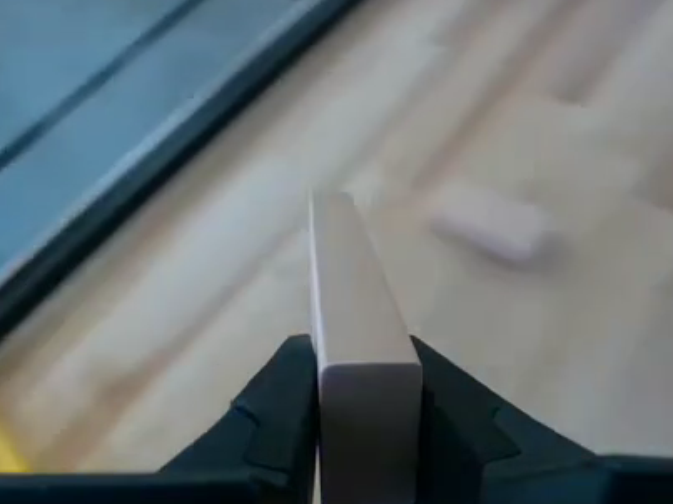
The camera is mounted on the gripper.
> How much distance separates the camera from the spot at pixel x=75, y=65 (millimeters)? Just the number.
1788
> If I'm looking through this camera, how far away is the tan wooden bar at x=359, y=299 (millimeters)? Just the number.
99
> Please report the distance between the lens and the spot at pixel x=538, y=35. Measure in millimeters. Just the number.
379
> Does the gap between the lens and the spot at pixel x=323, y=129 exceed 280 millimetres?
yes
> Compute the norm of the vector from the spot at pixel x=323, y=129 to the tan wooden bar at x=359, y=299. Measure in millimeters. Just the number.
272
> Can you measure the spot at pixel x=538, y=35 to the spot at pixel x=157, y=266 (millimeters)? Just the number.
295
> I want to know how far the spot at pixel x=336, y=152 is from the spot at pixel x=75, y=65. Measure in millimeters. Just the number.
1782
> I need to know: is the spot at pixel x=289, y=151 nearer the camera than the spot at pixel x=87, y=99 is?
yes
